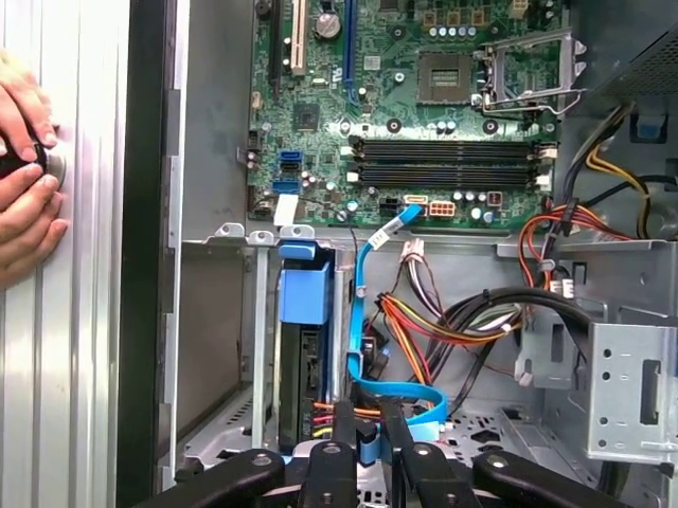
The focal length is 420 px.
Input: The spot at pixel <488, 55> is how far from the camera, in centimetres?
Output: 33.1
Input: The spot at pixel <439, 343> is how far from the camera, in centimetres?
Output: 29.7
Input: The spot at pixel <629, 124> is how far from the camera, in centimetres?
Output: 32.9
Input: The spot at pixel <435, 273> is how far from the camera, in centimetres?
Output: 35.1
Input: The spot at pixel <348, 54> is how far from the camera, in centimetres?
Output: 34.1
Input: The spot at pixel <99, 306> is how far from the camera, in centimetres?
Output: 40.2
